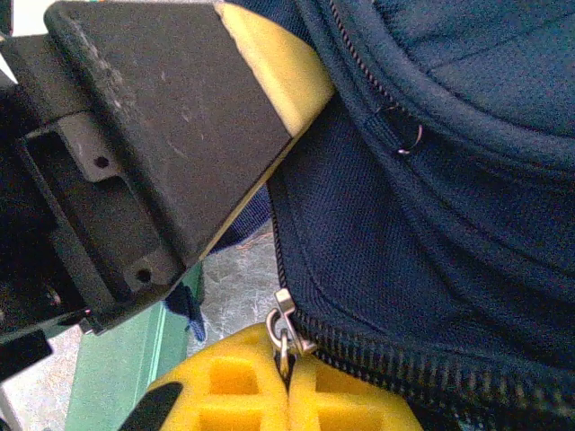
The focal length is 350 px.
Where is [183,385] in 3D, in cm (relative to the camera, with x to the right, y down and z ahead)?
(-1.9, 3.1, 6.3)

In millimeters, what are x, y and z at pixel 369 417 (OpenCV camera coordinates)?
(13, 35, 59)

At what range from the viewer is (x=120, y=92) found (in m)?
0.071

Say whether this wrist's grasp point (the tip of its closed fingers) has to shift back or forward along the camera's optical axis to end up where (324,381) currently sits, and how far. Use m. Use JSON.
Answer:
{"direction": "back", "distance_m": 0.023}

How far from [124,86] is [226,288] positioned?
126mm

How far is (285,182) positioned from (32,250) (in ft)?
0.195

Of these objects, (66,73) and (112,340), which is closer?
(66,73)

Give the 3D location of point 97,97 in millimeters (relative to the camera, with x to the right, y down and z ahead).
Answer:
(-40, -24, 72)

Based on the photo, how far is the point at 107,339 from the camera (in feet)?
0.640

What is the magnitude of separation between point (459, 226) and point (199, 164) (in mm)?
59

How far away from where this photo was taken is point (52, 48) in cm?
7.4

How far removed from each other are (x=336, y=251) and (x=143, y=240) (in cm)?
4.4

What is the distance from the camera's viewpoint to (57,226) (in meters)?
0.073

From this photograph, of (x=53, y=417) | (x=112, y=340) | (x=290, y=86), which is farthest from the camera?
(x=53, y=417)

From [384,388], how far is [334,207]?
43 millimetres

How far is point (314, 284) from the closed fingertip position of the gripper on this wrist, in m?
0.022

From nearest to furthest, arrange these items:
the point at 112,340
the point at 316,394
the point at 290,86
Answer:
the point at 316,394 → the point at 290,86 → the point at 112,340

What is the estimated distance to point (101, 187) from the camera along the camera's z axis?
76 millimetres

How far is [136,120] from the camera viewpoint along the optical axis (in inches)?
2.80

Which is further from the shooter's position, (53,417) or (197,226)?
(53,417)

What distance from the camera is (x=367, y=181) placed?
9.1cm

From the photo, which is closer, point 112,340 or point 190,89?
point 190,89

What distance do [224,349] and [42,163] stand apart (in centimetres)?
5.5

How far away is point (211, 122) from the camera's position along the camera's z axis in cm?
7.5

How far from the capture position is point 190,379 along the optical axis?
0.065 meters

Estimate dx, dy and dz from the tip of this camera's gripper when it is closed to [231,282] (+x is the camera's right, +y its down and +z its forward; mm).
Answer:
(-31, 0, 85)

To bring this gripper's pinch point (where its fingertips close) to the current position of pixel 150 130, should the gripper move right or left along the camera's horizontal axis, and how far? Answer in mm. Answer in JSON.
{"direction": "left", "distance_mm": 29}
